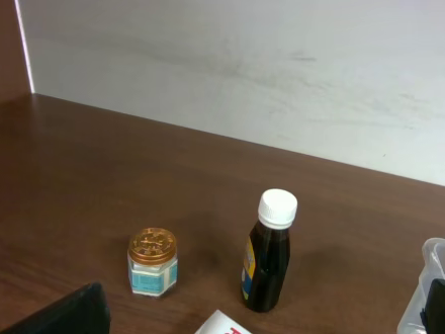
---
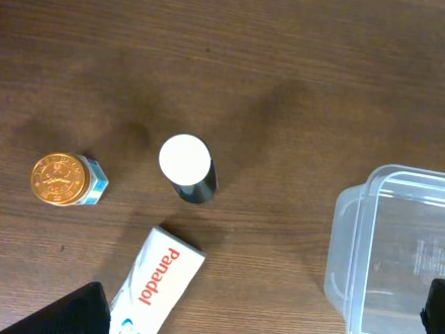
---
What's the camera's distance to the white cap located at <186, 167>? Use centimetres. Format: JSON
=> {"value_cm": 19.7}
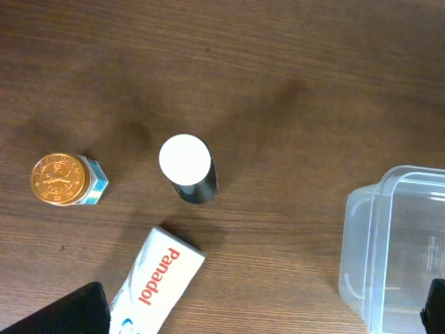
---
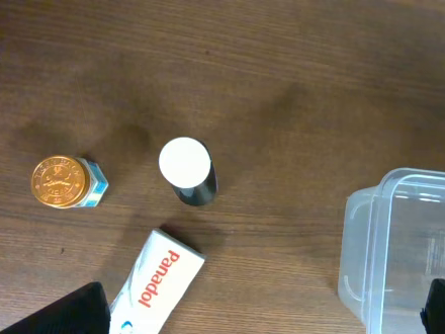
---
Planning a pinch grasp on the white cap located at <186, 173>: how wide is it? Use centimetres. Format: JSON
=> {"value_cm": 3.1}
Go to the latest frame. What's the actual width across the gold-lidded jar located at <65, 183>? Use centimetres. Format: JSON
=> {"value_cm": 3.9}
